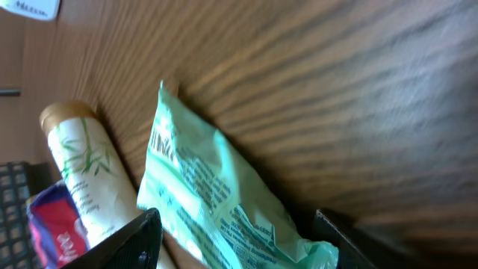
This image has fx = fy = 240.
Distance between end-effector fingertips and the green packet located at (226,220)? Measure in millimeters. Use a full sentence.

The straight-line distance between the gripper tips and the green packet located at (226,220) is 4 mm.

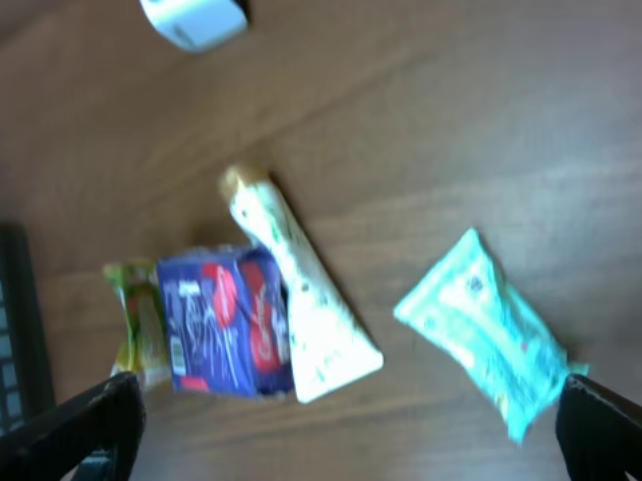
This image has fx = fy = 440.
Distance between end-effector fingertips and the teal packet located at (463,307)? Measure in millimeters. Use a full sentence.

The straight-line distance between the gripper tips and the teal packet located at (463,307) is 236 mm.

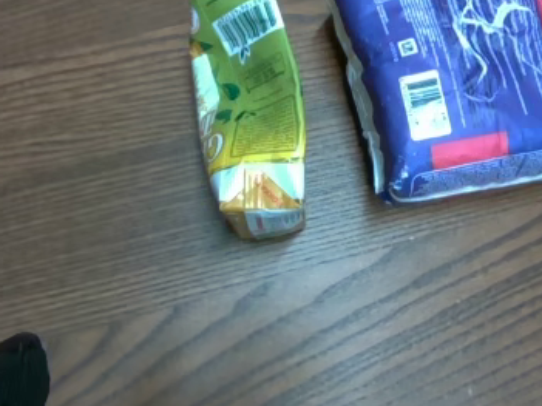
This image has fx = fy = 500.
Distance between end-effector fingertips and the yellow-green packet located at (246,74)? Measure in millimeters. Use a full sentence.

The straight-line distance between the gripper tips and the yellow-green packet located at (246,74) is 180 mm.

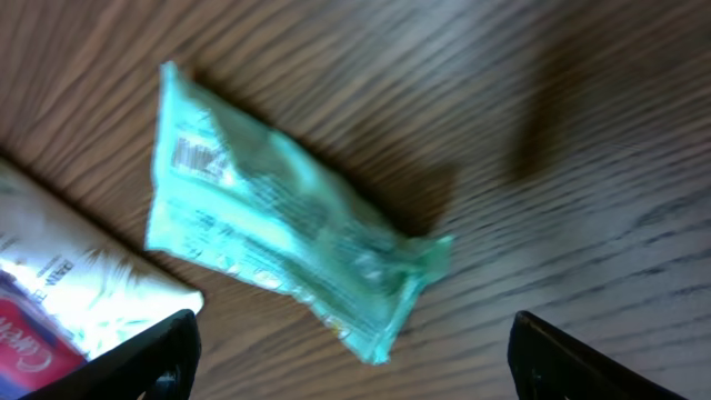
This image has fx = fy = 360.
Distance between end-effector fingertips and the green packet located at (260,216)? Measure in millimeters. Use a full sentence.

The straight-line distance between the gripper tips and the green packet located at (260,216) is 56 mm.

